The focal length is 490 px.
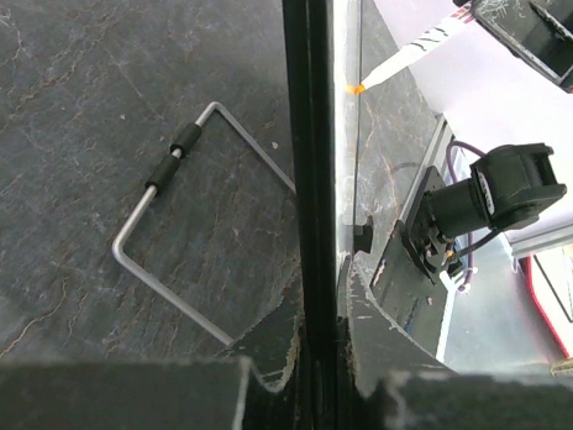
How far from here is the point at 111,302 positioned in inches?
9.25

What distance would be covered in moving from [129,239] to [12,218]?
2.16 inches

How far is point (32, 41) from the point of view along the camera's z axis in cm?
24.9

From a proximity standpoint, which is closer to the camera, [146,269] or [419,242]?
[146,269]

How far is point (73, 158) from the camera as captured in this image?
24.5cm

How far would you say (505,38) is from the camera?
26.6 cm

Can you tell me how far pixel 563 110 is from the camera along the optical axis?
2.447ft

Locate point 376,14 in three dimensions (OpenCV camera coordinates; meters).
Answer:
(0.138, -0.309, 0.731)

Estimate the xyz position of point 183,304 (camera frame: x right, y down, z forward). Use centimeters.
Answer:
(-5.5, 4.8, 26.5)

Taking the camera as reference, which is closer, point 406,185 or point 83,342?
point 83,342

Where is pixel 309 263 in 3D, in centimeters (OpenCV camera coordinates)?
(0.4, 0.8, 8.2)

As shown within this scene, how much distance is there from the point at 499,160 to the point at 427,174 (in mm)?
139

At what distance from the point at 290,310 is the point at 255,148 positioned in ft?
0.880

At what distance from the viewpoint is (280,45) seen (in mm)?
450

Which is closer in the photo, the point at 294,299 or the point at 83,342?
the point at 294,299

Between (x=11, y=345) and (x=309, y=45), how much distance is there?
0.187 metres

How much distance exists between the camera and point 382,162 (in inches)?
21.57

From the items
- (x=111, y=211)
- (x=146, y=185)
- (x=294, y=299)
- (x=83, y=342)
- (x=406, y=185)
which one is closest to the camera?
(x=294, y=299)

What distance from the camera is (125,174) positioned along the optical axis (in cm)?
26.5

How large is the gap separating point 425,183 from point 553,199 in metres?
0.167

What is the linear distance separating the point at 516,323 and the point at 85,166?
710 mm

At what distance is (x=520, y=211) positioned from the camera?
495mm

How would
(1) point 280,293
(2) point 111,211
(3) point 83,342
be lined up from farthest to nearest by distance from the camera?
1. (1) point 280,293
2. (2) point 111,211
3. (3) point 83,342
